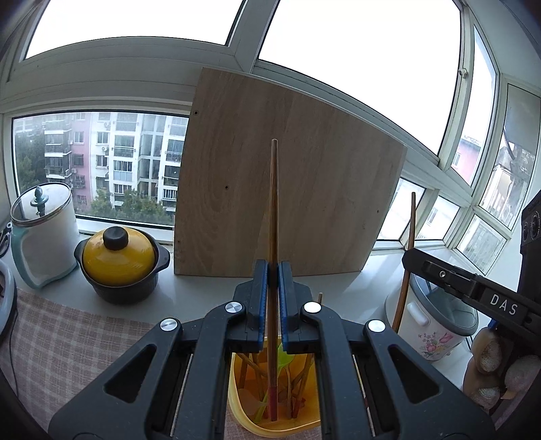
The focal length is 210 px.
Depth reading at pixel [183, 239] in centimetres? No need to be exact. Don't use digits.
Thirty-eight centimetres.
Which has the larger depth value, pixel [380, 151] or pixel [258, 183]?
Pixel [380, 151].
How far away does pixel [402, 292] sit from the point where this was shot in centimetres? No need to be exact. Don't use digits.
Fourteen centimetres.
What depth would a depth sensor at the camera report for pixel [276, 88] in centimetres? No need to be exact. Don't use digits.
Thirty-three centimetres.
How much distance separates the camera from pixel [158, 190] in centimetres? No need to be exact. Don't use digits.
Forty-six centimetres.
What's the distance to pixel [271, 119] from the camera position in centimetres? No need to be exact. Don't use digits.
Thirty-five centimetres.
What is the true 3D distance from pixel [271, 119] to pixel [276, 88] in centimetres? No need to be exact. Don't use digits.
Six centimetres.
